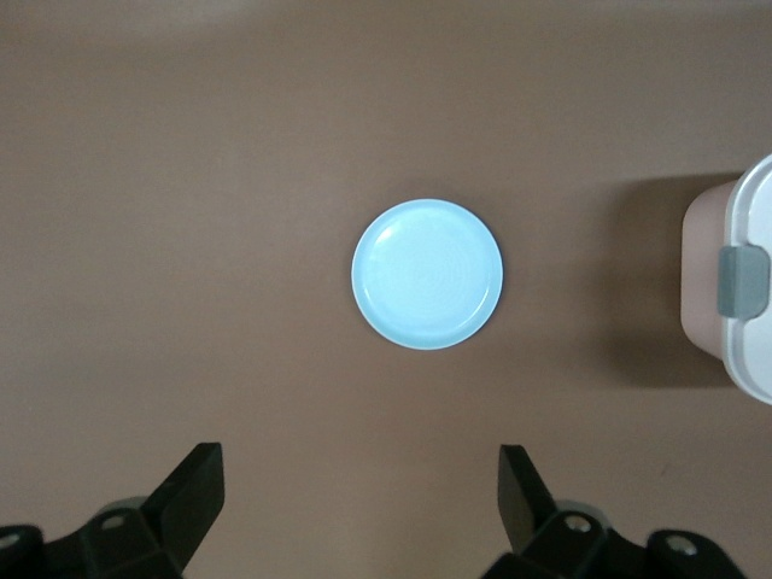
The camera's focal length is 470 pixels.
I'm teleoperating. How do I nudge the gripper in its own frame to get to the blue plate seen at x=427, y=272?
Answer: Using the gripper's own axes, the move from the fingertips to the blue plate seen at x=427, y=272 is 2.2 in to the right, 2.1 in up and 17.0 in forward.
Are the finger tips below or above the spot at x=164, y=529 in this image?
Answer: In the image, the finger tips are above the spot at x=164, y=529.
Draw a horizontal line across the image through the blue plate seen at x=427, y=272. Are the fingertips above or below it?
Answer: The fingertips appear below the blue plate seen at x=427, y=272 in the image.
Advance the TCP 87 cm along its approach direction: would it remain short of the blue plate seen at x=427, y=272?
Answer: nope
